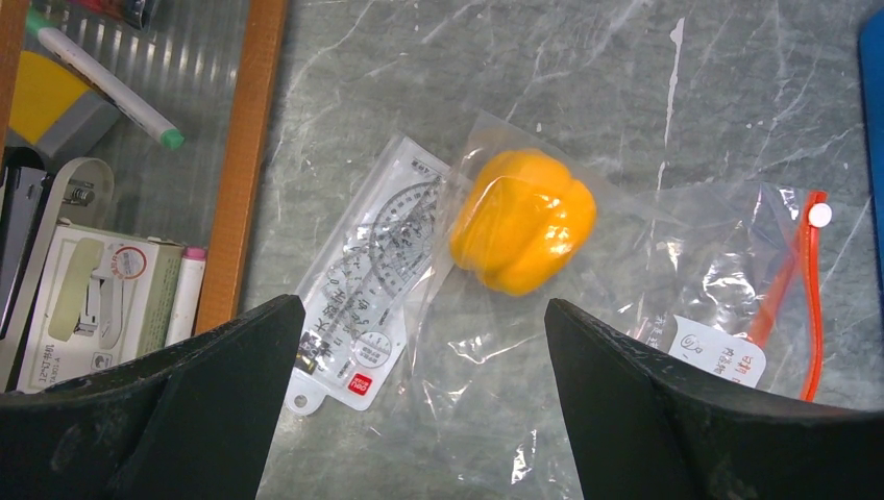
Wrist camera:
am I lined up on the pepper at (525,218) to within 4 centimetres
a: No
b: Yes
a
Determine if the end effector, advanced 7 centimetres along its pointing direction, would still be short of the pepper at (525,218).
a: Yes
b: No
a
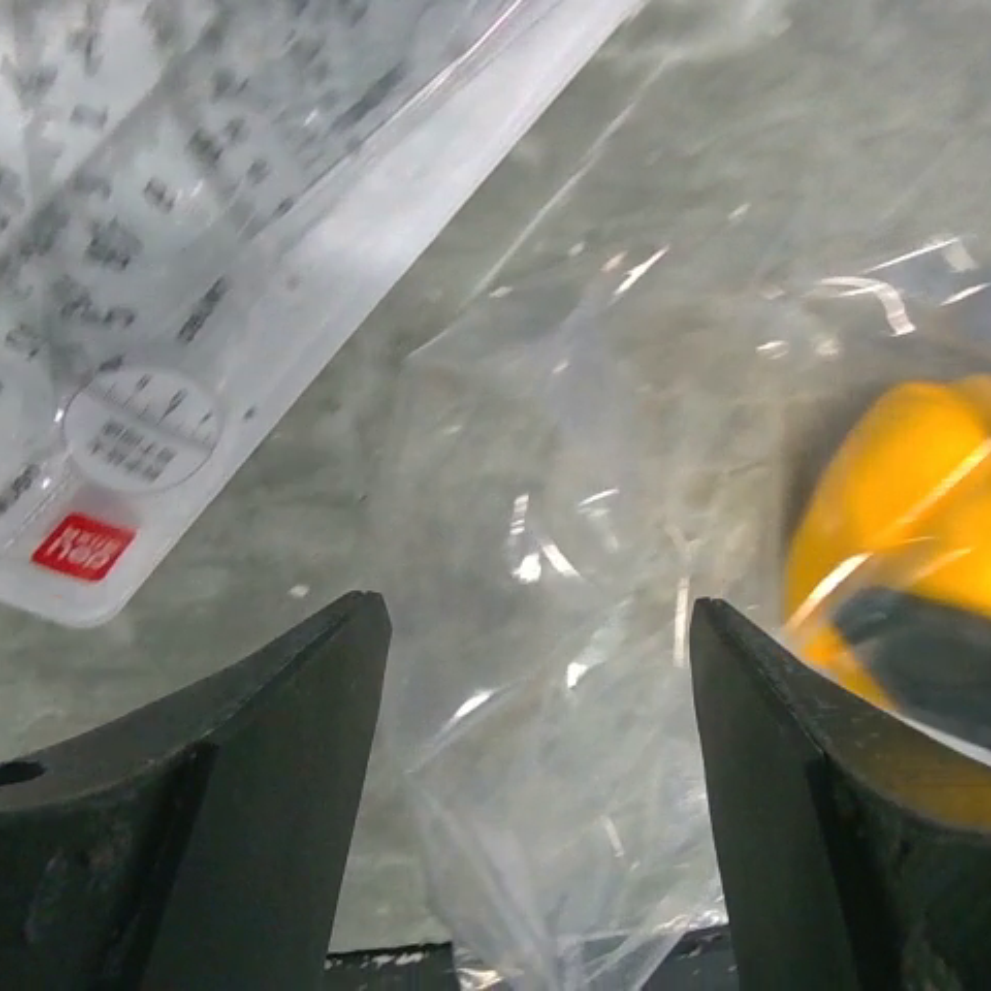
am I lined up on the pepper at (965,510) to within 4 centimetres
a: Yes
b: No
b
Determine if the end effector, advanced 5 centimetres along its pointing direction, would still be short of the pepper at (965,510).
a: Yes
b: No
b
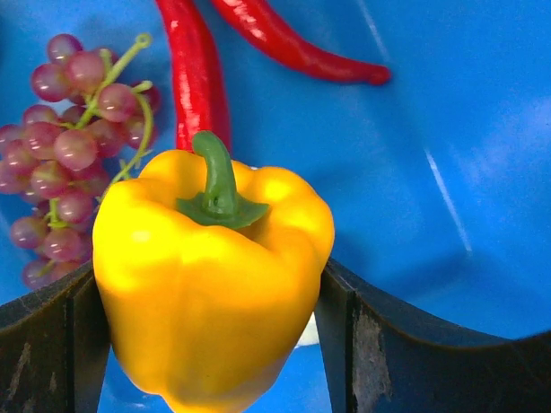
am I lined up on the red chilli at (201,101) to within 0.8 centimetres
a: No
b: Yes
a
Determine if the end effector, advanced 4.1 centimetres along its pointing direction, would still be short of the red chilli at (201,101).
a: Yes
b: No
a
